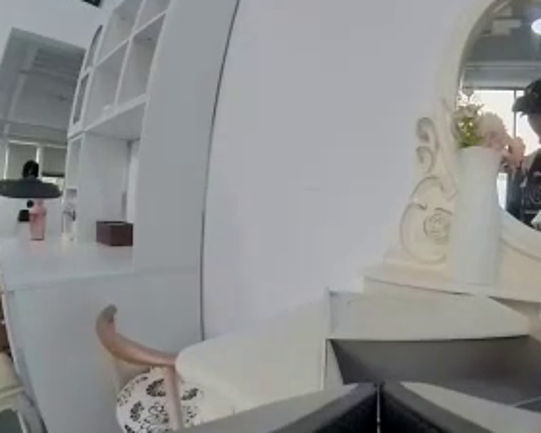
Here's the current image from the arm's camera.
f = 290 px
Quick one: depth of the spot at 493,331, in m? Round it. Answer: 0.23 m.
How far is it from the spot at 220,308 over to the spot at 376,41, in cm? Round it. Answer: 93 cm.
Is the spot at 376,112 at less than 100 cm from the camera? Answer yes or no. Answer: Yes.
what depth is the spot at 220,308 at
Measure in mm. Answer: 997 mm.
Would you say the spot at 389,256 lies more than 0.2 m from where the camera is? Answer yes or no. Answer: Yes.
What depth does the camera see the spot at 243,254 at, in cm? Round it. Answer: 92 cm.
